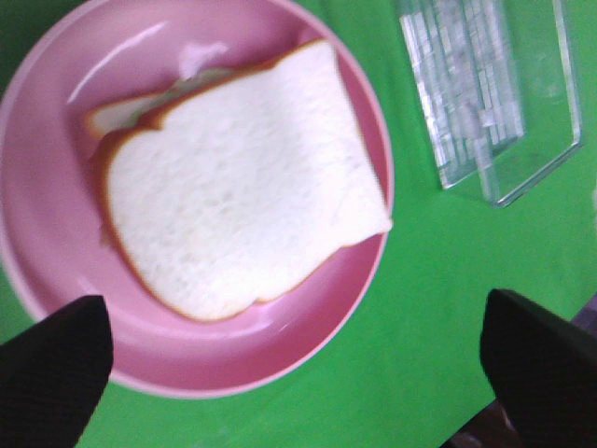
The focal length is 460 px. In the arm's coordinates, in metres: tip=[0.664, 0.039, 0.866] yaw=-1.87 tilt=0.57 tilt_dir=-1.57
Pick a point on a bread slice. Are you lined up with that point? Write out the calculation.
Bread slice: at (243, 181)
Spot straight below the gripper: (172, 231)
Offset right in the picture ≈ 0.036 m
Offset up in the picture ≈ 0.020 m
Picture right, in the arm's axes = (cos(yaw), sin(yaw)) = (cos(-1.87), sin(-1.87)) = (-0.295, -0.956)
Picture up, in the arm's axes = (-sin(yaw), cos(yaw)) = (0.956, -0.295)
Move = offset right × picture right + offset up × picture up = 0.036 × (-0.295, -0.956) + 0.020 × (0.956, -0.295) = (0.008, -0.040) m
New position = tip + move = (0.664, 0.039) + (0.008, -0.040) = (0.672, -0.001) m
Length of the move = √(0.008² + (-0.040)²) = 0.041 m
Lined up (within 0.02 m)? 0.041 ≥ 0.02, so no
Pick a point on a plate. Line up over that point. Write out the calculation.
Plate: at (113, 50)
Spot straight below the gripper: (172, 231)
Offset right in the picture ≈ -0.016 m
Offset up in the picture ≈ 0.078 m
Picture right, in the arm's axes = (cos(yaw), sin(yaw)) = (cos(-1.87), sin(-1.87)) = (-0.295, -0.956)
Picture up, in the arm's axes = (-sin(yaw), cos(yaw)) = (0.956, -0.295)
Move = offset right × picture right + offset up × picture up = -0.016 × (-0.295, -0.956) + 0.078 × (0.956, -0.295) = (0.079, -0.008) m
New position = tip + move = (0.664, 0.039) + (0.079, -0.008) = (0.743, 0.031) m
Length of the move = √(0.079² + (-0.008)²) = 0.079 m
Lined up before moving (within 0.02 m)? 0.079 ≥ 0.02, so no
